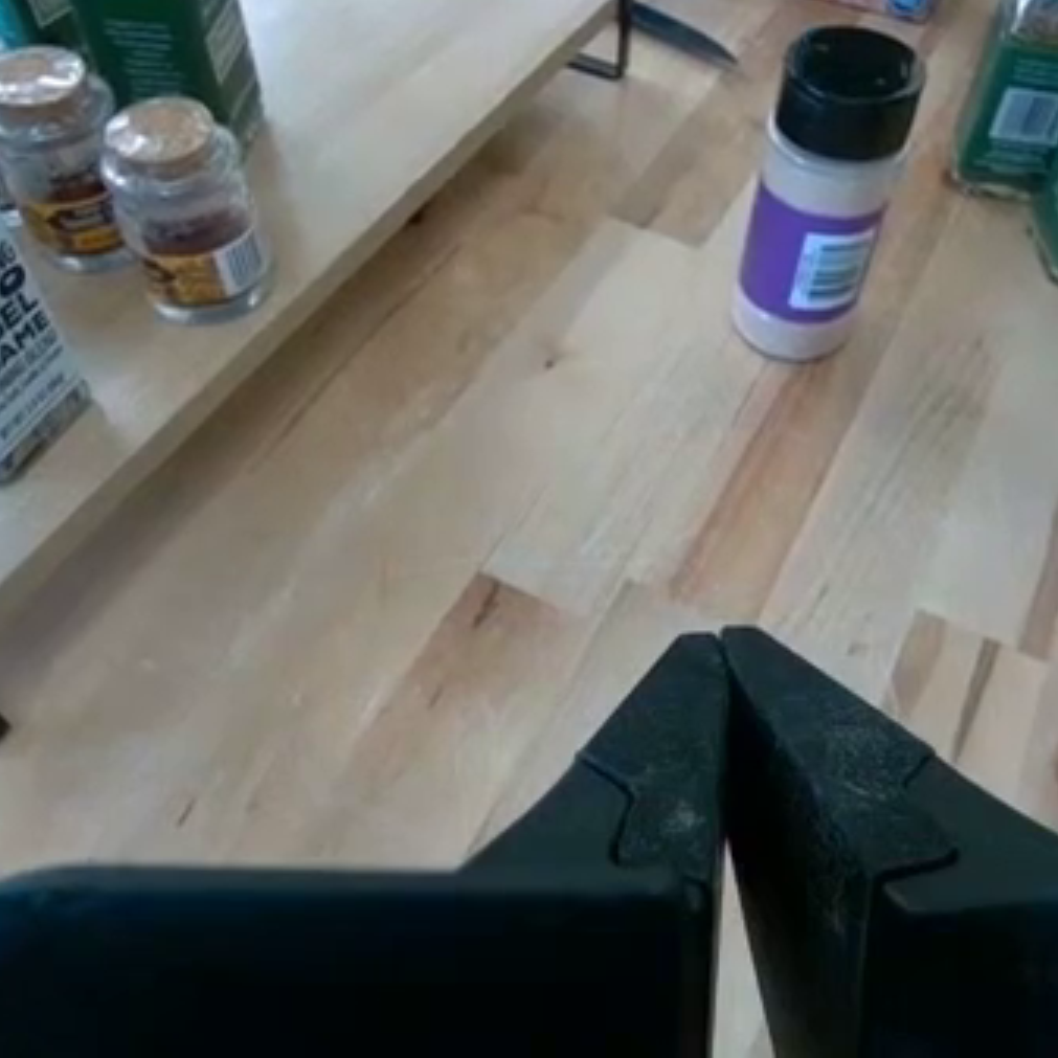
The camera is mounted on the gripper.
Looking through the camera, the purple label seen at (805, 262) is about 36 centimeters away.
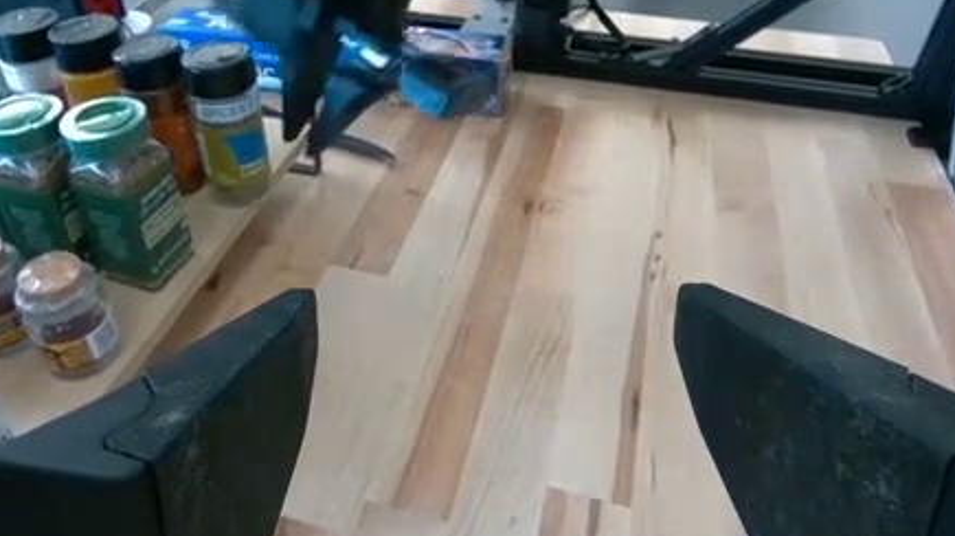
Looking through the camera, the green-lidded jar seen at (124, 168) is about 38 centimeters away.
